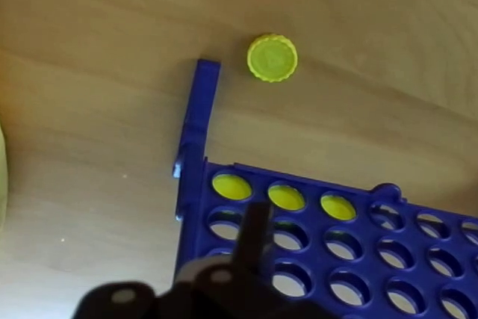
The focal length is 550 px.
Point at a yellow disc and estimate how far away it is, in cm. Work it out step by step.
Position in the image: (272, 52)
Opposite edges: (247, 58), (297, 58)
Apparent size = 297 − 247 = 50 px
Actual size ≈ 3.2 cm
Depth = focal length × actual size ÷ apparent size = 550 × 3.2 ÷ 50 = 35.2 cm
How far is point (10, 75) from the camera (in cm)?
34.7
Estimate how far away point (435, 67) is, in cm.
37.2
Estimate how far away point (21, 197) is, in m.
0.41
